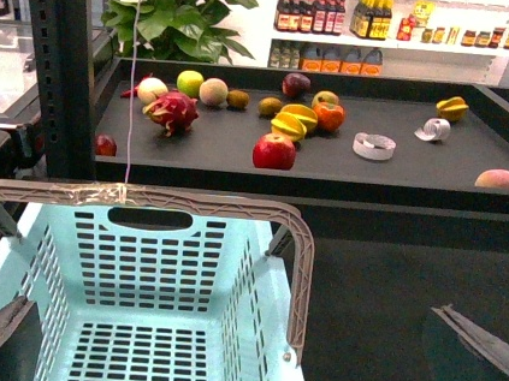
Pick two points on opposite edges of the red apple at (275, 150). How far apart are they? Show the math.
Real size ≈ 9.4 cm
Endpoints: (253, 150), (295, 150)
Apparent size = 295 - 253 = 42 px
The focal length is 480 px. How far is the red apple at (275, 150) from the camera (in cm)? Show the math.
Distance = focal length × real size / apparent size = 480 × 9.4 / 42 = 107.4 cm
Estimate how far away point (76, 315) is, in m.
0.679
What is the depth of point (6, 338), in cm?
8.4
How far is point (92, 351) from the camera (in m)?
0.636
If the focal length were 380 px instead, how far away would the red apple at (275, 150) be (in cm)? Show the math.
Distance = focal length × real size / apparent size = 380 × 9.4 / 42 = 85.0 cm
